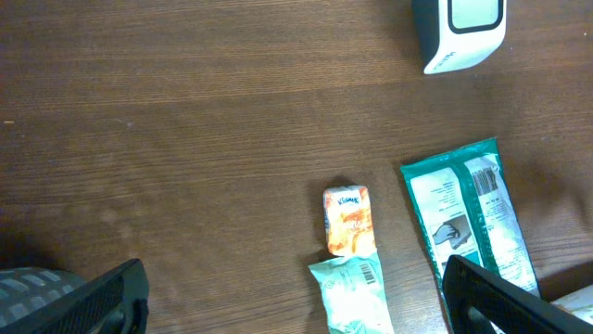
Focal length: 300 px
Q: If I put my fingers on the right side of the barcode near 485,177, from the camera's view, are they between the barcode near 485,177 and the pale green packet near 348,276?
a) yes
b) no
A: b)
Q: Looking at a see-through print of this image from behind, is the barcode near 485,177 to the right or left of the pale green packet near 348,276?
a) right
b) left
A: b)
